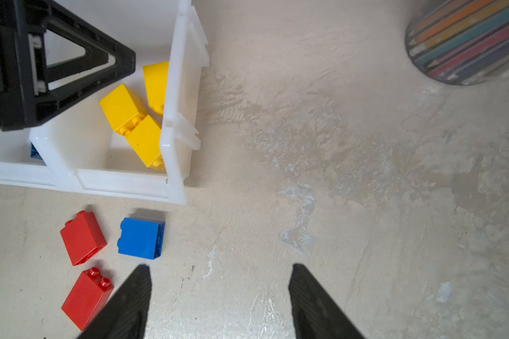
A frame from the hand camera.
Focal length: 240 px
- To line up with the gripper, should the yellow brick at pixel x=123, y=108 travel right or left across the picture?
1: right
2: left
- 1
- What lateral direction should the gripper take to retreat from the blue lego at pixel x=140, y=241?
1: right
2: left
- 1
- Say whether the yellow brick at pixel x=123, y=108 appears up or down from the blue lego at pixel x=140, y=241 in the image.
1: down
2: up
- 2
